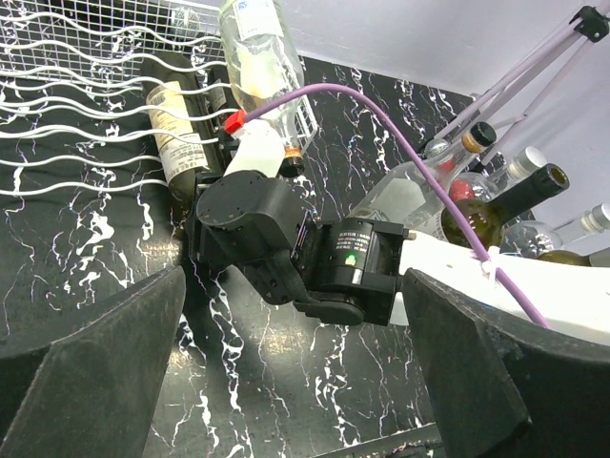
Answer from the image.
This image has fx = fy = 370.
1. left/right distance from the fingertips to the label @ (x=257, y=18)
47 mm to the left
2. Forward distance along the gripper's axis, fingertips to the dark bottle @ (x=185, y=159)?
275 mm
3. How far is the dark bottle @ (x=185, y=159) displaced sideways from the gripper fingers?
136 mm to the left
